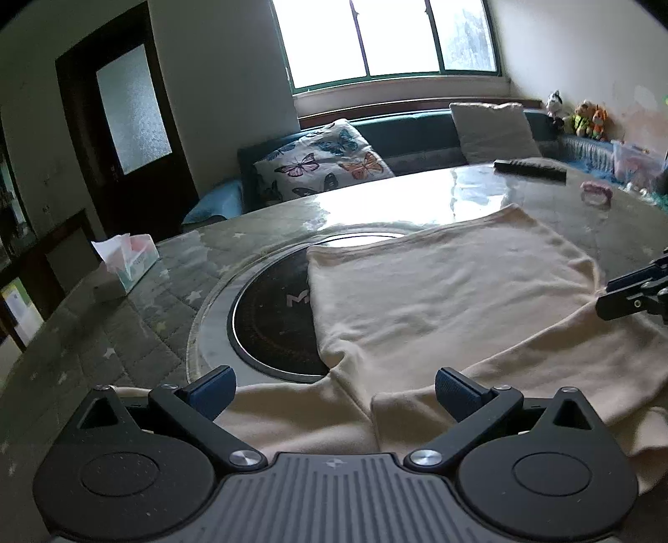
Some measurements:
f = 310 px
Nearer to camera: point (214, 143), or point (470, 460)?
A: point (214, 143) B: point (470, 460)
B

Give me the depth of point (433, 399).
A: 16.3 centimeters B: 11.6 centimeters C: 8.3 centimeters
A

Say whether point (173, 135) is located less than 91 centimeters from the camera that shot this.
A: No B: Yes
A

